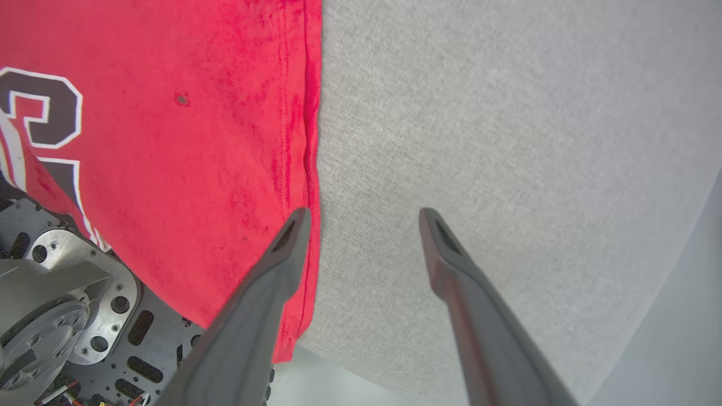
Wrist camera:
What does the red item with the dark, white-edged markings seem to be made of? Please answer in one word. Fabric
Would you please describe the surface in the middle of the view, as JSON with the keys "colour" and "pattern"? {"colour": "grey", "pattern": "plain, lightly speckled"}
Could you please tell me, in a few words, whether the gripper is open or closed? It is open
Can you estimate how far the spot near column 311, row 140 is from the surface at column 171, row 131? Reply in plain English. Straight-line distance, the surface at column 171, row 131 to the spot near column 311, row 140: 86 millimetres.
